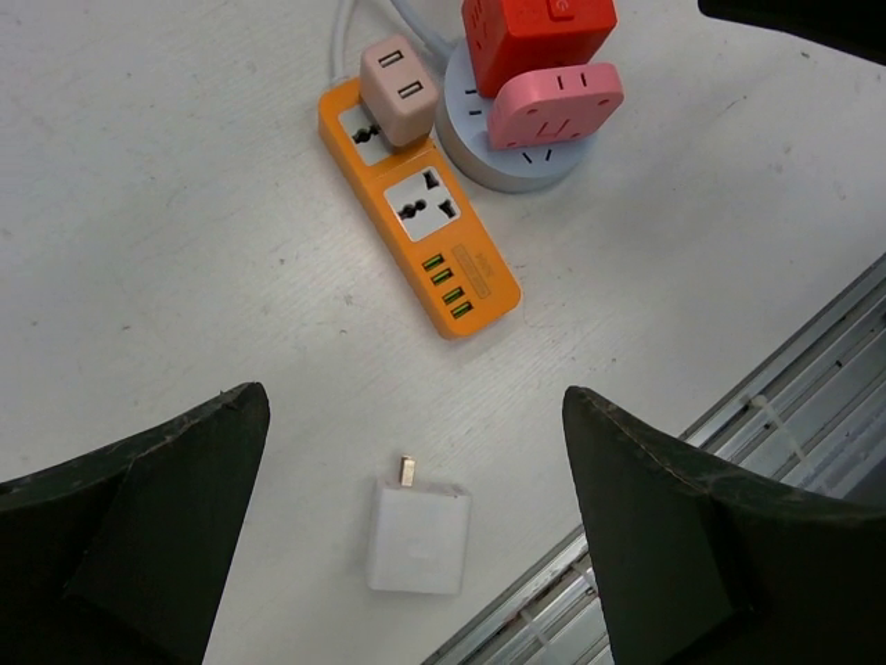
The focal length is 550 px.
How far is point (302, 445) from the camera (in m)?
0.322
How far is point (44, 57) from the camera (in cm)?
30.6
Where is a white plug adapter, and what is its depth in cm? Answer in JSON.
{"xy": [518, 169], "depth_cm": 32.1}
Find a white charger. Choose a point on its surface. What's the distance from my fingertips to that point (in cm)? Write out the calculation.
Where the fingertips would meet: at (413, 398), depth ≈ 14.9 cm
White charger: at (420, 518), depth ≈ 30.1 cm
Ahead = object depth - fingertip depth = 30.1 - 14.9 = 15.2 cm
Right of the fingertips ≈ -0.2 cm
Down from the fingertips ≈ 8.4 cm
Distance = √(ahead² + right² + down²) = √(15.2² + (-0.2)² + 8.4²) = 17.4 cm
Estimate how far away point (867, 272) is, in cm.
39.4
